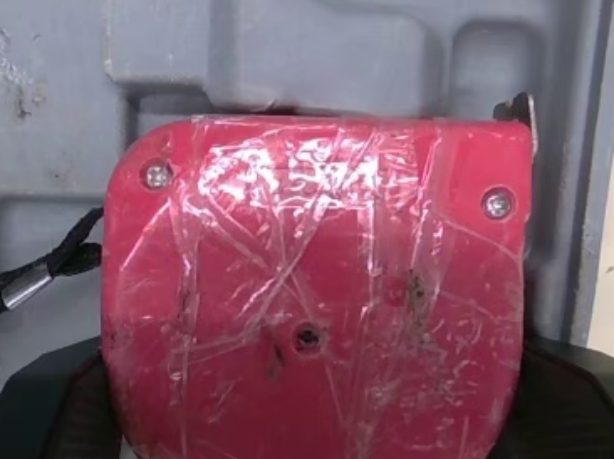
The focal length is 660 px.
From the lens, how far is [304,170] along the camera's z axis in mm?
87

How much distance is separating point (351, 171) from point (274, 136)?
0.01m

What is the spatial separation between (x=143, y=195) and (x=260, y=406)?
3.2 centimetres

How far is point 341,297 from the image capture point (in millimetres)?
85

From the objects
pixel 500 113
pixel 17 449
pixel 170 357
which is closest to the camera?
pixel 17 449

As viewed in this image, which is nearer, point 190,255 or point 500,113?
point 190,255

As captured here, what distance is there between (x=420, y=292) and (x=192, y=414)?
0.111 ft

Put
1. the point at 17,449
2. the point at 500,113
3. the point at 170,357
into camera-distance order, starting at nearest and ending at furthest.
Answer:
1. the point at 17,449
2. the point at 170,357
3. the point at 500,113

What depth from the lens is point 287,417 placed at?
8.4cm

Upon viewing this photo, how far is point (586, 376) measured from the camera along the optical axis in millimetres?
80

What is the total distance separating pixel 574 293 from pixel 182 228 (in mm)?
56

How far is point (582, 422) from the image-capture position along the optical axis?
0.255 feet

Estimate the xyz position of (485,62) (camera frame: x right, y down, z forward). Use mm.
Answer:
(28, -26, 107)

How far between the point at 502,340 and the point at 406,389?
15 mm

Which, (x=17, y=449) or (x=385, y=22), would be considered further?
(x=385, y=22)

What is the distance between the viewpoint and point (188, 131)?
0.09m

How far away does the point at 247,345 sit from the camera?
8.4cm

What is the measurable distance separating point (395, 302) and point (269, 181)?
23 millimetres

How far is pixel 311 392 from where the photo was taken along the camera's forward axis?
3.31 inches

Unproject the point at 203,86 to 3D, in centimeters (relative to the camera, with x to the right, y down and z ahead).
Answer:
(-1.5, -2.1, 9.7)

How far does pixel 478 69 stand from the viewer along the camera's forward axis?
10.7cm

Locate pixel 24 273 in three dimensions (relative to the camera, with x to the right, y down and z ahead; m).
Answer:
(-0.043, 0.007, 0.097)

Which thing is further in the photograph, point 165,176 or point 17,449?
point 165,176
